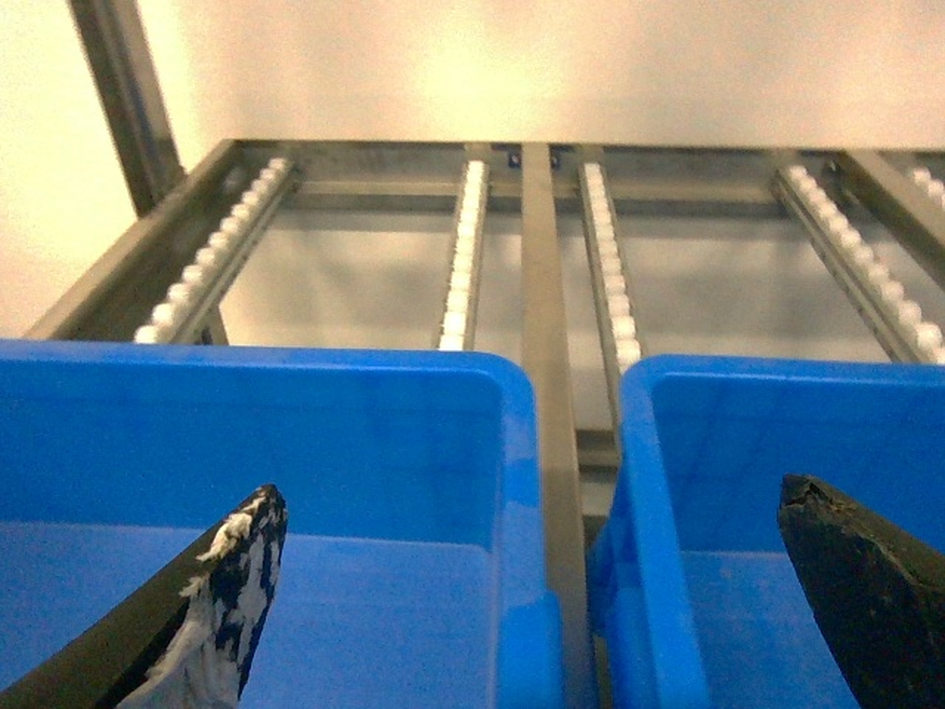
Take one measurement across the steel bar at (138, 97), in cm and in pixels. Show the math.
True size ≈ 6.2 cm
Opposite edges: (104, 108), (158, 91)
Size in pixels = √((158 − 104)² + (108 − 91)²) = 57 px
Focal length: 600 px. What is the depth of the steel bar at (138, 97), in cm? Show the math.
Distance = focal length × true size ÷ size in pixels = 600 × 6.2 ÷ 57 = 65.3 cm
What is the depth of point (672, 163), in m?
0.844
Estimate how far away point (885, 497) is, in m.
0.337
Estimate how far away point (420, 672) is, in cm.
33.9
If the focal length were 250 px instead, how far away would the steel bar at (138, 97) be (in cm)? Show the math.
Distance = focal length × true size ÷ size in pixels = 250 × 6.2 ÷ 57 = 27.2 cm
